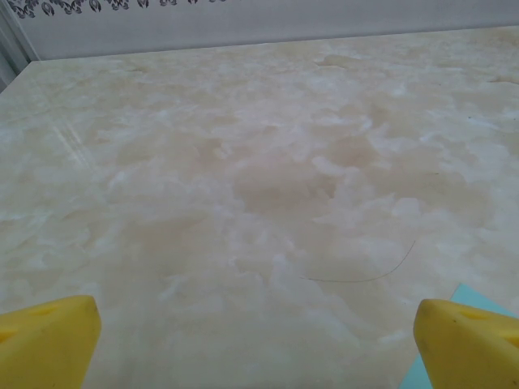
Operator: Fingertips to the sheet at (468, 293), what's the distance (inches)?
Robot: 5.3 inches
